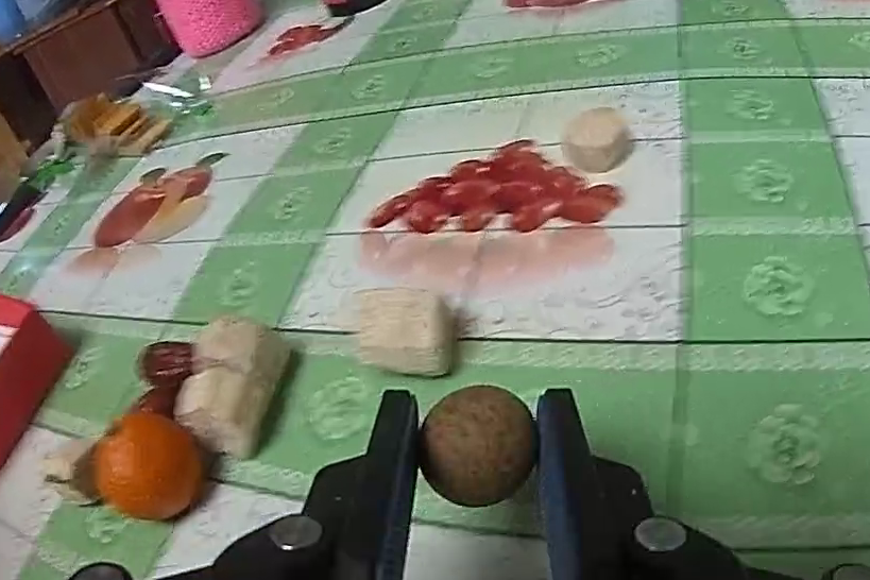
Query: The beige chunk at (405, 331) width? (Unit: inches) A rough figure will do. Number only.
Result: 1
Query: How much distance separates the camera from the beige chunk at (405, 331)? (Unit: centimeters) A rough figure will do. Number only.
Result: 18
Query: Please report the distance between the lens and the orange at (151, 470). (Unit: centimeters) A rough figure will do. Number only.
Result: 16
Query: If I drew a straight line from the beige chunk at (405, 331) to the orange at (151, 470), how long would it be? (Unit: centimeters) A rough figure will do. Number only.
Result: 8
